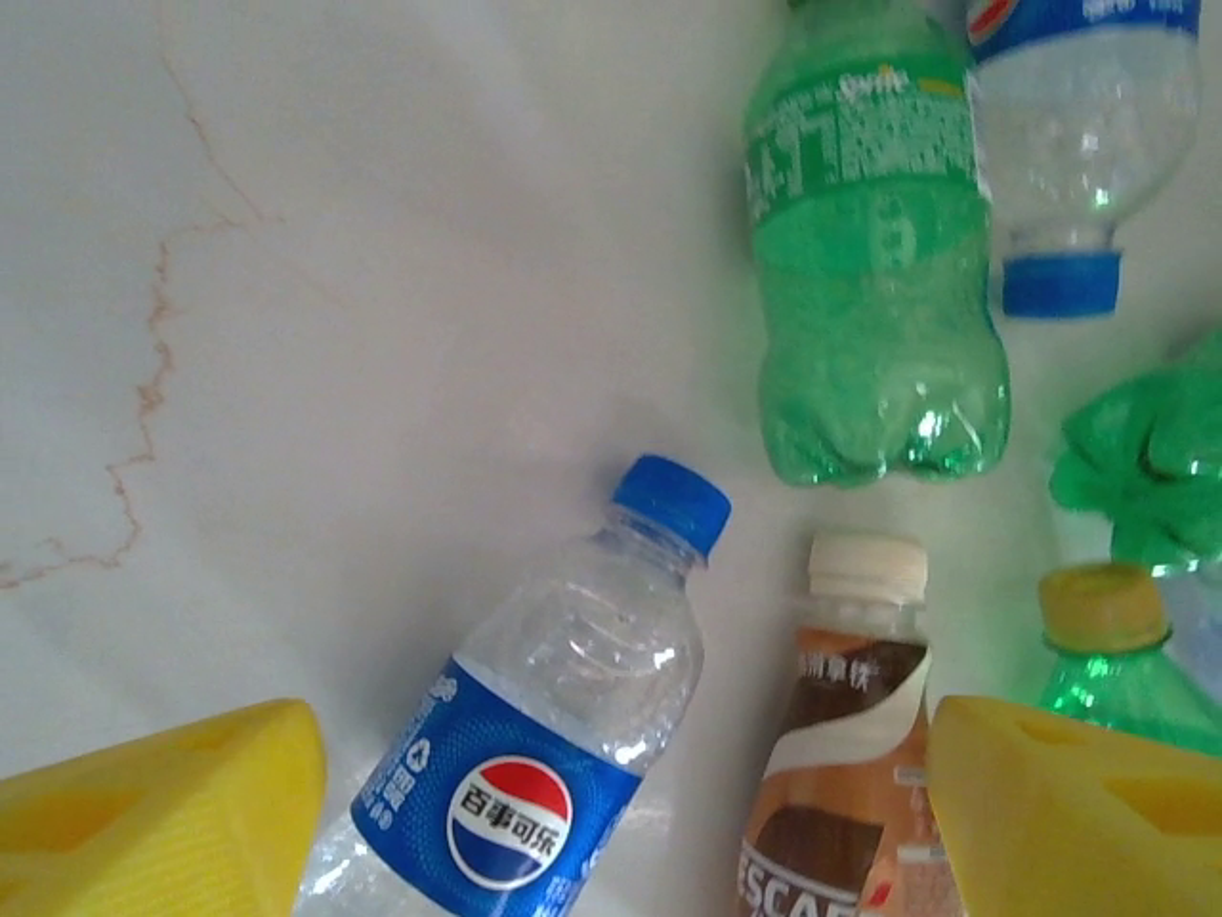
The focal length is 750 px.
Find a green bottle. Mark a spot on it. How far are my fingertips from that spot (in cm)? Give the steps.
Where the fingertips would meet: at (624, 737), depth ≈ 9.4 cm
Green bottle: at (884, 377), depth ≈ 17.2 cm
Ahead = object depth − fingertip depth = 17.2 − 9.4 = 7.8 cm
Right of the fingertips ≈ 6.1 cm
Down from the fingertips ≈ -5.3 cm
Total distance = √(ahead² + right² + down²) = √(7.8² + 6.1² + (-5.3)²) = 11.2 cm
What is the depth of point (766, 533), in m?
0.23
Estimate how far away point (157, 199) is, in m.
0.19
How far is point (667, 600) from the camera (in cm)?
18.3
